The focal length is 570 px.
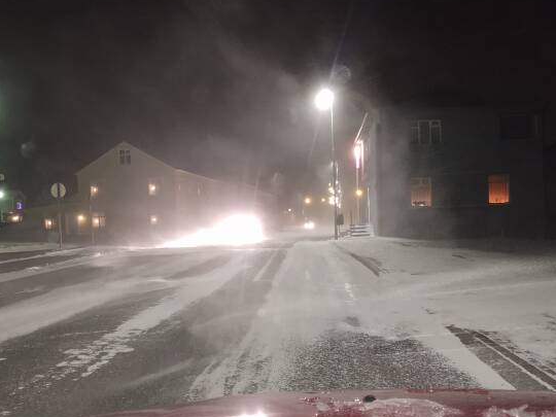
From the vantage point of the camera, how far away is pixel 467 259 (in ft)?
56.8

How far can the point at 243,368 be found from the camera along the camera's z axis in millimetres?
5666

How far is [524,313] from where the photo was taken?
864cm

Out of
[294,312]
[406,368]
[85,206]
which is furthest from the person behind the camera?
[85,206]

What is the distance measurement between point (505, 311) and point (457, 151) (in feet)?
75.7

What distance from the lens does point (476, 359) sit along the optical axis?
5967 millimetres

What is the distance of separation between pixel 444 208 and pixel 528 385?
2663 cm

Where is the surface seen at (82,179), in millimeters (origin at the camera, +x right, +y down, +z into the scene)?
(-19523, -2869, 56877)

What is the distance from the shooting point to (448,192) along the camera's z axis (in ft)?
101

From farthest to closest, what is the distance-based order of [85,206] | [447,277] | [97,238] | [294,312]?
[85,206]
[97,238]
[447,277]
[294,312]

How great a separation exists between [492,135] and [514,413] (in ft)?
98.7

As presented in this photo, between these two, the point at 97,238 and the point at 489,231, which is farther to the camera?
the point at 97,238

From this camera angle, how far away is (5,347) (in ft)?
22.3

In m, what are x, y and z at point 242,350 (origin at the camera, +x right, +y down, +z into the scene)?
(-0.41, 1.62, 6.46)

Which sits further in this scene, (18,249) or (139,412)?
(18,249)

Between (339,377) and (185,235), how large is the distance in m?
50.5

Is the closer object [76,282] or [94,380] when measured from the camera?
[94,380]

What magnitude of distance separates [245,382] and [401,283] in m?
8.08

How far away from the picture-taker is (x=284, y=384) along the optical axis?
16.7ft

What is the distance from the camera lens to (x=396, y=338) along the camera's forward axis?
7.13 metres

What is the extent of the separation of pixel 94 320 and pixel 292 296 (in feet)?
13.1

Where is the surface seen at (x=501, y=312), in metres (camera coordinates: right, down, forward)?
(3.42, 1.59, 8.79)

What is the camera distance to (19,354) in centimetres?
641
